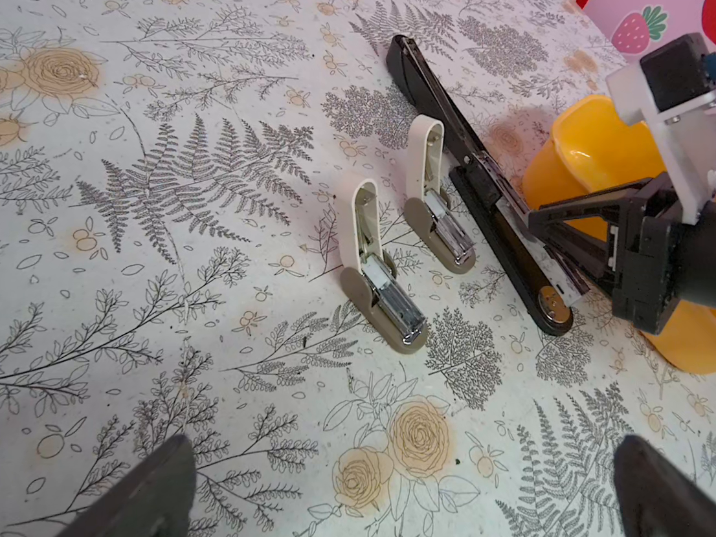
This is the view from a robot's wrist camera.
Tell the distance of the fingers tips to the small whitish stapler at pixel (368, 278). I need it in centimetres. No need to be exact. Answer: 18 centimetres
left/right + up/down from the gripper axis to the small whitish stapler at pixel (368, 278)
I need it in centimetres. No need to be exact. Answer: left: 2 centimetres, then down: 7 centimetres
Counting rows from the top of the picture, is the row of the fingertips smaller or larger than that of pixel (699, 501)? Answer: smaller
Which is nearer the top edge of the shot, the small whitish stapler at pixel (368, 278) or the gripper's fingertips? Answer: the small whitish stapler at pixel (368, 278)
